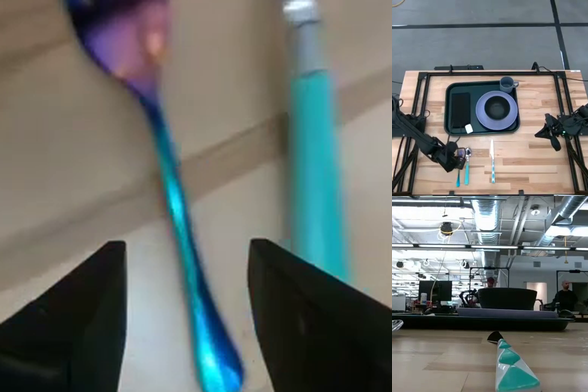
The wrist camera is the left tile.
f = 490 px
Could you estimate how much farther the teal-handled spoon at [314, 141] is from the camera than the point at [209, 5], in cm? Number only.
Answer: 2.5
Could you estimate how far the iridescent fork at [165, 156] is from the camera, in cm? Number only.
Answer: 14.1
Check whether the point at [376, 208] lies at a greater depth than the point at [162, 23].
Answer: yes
depth from camera for the point at [286, 91]
Answer in cm. Number only.
Answer: 15.5
From the camera's point of view, is the point at [67, 229] more than 7.1 centimetres away?
Answer: yes
